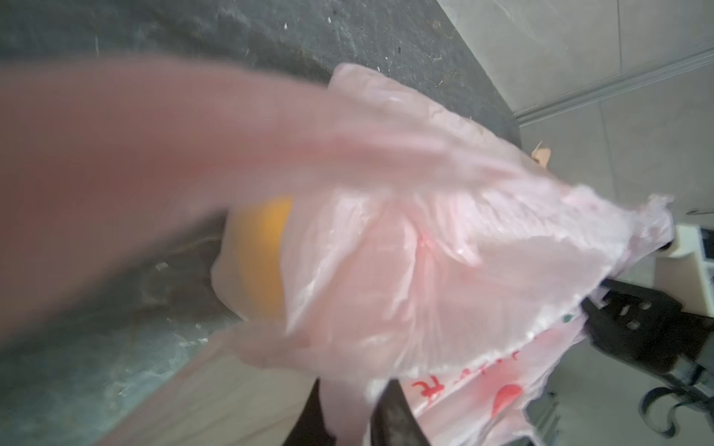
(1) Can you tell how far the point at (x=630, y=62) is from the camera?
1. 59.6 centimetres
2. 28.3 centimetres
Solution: 1. 59.6 centimetres
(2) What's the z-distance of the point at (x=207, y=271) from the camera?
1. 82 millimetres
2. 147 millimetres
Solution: 2. 147 millimetres
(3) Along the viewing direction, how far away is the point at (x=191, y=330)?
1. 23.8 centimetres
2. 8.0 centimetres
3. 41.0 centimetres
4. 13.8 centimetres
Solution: 4. 13.8 centimetres
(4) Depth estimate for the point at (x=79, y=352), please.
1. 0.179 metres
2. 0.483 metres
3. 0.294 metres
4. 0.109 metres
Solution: 4. 0.109 metres
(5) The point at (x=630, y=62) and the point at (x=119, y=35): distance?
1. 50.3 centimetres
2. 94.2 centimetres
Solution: 2. 94.2 centimetres
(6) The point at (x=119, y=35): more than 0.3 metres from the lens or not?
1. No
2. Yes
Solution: 1. No
